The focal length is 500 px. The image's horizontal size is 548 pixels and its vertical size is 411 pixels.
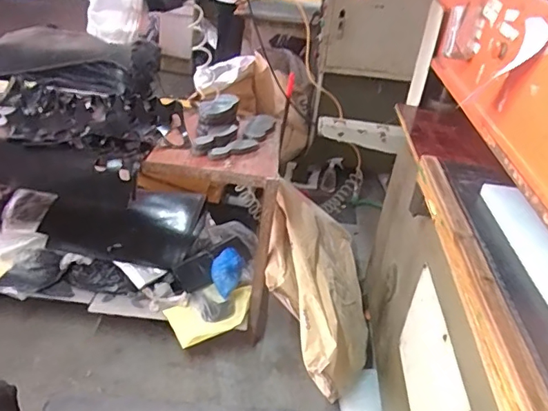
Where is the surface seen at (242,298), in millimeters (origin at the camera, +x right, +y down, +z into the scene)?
(-116, 345, 1857)

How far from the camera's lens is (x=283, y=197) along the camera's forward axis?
187.7cm

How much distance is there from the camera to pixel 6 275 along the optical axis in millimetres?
1771

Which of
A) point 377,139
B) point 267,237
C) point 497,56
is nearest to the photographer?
point 497,56

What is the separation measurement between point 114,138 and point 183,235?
48.0 centimetres

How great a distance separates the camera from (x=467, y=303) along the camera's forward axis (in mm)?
806

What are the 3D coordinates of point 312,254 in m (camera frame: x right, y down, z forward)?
(0.130, 0.165, 1.708)

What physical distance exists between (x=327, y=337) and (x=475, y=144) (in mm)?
692

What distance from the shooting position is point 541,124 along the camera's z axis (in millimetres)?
820

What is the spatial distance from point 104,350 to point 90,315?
0.141 metres

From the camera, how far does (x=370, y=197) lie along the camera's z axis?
115.02 inches

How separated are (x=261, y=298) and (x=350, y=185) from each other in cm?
121.0

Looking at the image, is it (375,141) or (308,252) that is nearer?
(375,141)

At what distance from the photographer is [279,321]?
6.448 ft

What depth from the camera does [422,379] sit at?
126.7 centimetres

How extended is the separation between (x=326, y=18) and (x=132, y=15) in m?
1.065

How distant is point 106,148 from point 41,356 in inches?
31.95

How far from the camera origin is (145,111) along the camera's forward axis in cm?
180.7

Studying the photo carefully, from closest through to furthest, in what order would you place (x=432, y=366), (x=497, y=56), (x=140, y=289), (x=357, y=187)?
1. (x=497, y=56)
2. (x=432, y=366)
3. (x=140, y=289)
4. (x=357, y=187)

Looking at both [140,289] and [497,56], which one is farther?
[140,289]

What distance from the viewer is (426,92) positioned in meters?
1.605

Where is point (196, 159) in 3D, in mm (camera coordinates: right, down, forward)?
(-251, -148, 1628)

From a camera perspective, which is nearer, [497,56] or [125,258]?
[497,56]
